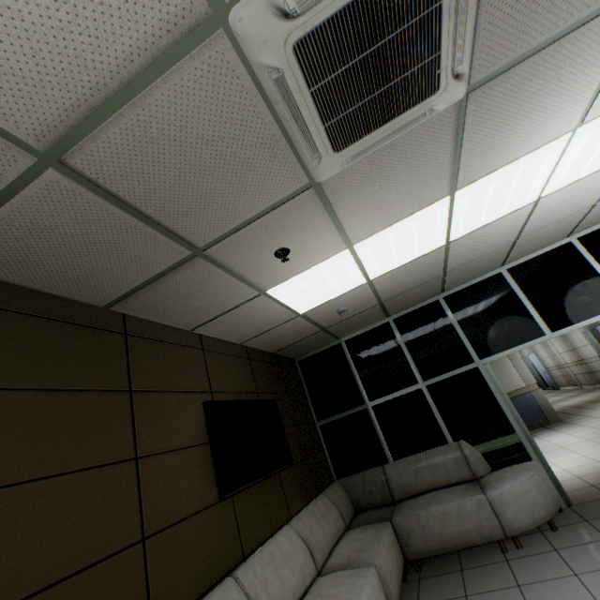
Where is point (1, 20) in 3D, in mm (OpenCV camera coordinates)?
(-961, -900, 965)

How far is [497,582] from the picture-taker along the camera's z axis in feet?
9.89

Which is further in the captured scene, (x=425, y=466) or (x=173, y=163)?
(x=425, y=466)

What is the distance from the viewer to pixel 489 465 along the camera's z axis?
4.40m

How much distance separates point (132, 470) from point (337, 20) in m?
2.84

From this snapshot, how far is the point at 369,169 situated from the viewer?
207cm

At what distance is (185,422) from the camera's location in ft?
9.02

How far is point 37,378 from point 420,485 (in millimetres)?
4800

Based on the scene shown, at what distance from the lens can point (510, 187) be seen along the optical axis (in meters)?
2.87

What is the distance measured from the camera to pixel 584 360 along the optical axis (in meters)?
11.9

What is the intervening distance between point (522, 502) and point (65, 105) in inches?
209

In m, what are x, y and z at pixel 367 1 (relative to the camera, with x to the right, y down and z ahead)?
(0.27, -1.18, 1.18)

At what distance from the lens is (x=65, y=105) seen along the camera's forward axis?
1213 mm

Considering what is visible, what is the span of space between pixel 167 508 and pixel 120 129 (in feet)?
8.14

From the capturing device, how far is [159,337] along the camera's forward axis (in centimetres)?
294

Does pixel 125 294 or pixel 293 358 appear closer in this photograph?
pixel 125 294

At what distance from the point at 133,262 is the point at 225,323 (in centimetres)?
152

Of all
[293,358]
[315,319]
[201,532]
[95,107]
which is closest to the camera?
[95,107]

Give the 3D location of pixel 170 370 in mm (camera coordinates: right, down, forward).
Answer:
(-1240, 676, 2865)

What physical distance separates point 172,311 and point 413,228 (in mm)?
2497

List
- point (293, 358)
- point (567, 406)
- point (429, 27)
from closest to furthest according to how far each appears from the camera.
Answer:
point (429, 27) < point (293, 358) < point (567, 406)

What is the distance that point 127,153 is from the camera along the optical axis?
146cm

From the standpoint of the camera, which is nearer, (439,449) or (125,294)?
(125,294)
